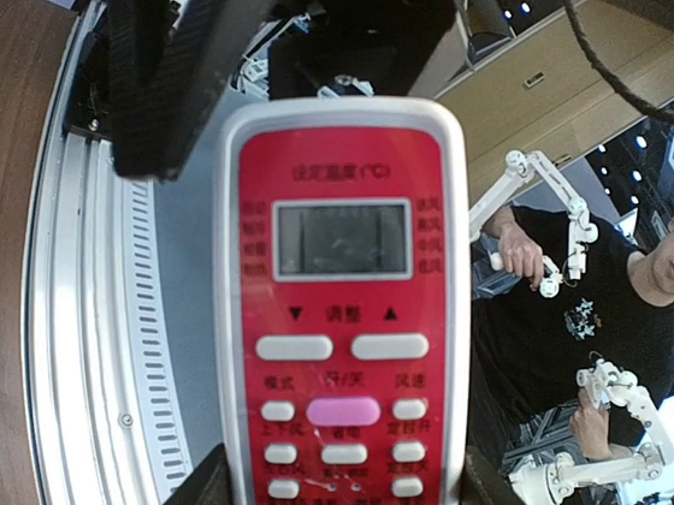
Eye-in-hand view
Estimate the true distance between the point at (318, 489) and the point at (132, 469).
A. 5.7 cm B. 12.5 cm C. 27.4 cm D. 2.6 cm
C
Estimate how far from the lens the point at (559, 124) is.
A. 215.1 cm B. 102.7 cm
A
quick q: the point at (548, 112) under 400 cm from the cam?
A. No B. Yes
B
